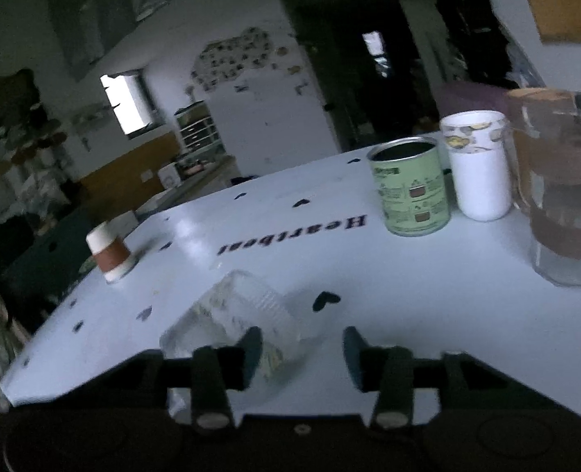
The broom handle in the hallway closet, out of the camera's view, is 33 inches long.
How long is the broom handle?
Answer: 33 inches
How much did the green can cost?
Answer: I can't tell what the green can cost from a photo.
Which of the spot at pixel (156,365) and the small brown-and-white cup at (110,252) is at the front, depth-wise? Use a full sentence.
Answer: Of the two, the spot at pixel (156,365) and the small brown-and-white cup at (110,252), the one nearest the camera is the spot at pixel (156,365).
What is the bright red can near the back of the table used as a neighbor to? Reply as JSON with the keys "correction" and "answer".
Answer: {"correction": "The can is green, not red.", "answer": "It stands next to a white cup."}
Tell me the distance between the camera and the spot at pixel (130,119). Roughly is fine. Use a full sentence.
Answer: The estimated depth of the spot at pixel (130,119) from the camera is 2.7 m.
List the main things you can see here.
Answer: White table, clear plastic container, green can, cups, gripper
